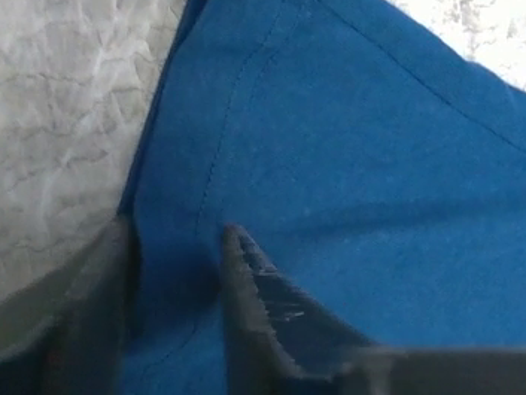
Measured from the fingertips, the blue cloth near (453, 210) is 101 millimetres away.
